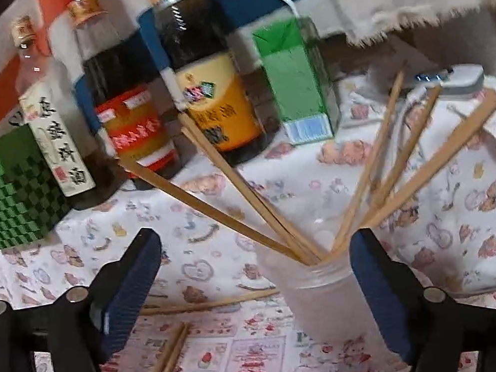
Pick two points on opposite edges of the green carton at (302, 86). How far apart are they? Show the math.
True span ≈ 10.6 cm
Endpoints: (280, 21), (320, 140)
Span in the image = √((320 - 280)² + (140 - 21)²) = 126 px
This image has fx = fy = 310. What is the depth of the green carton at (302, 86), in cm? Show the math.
Distance = focal length × true span / span in the image = 310 × 10.6 / 126 = 26.1 cm
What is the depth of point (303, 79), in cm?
24.5
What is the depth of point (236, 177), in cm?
25.9
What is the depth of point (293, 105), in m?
0.259
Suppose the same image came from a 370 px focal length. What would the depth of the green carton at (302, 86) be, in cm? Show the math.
Distance = focal length × true span / span in the image = 370 × 10.6 / 126 = 31.1 cm
